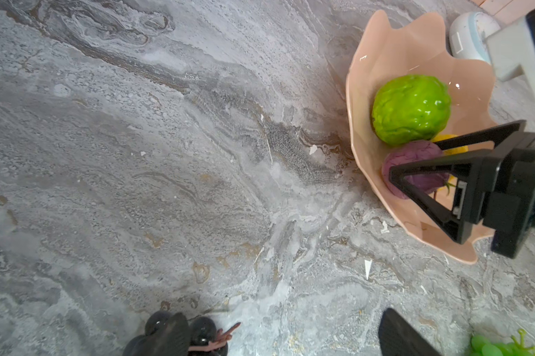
Am I closer to the bumpy lime-green ball at (411, 101) or to the fruit bowl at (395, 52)? bumpy lime-green ball
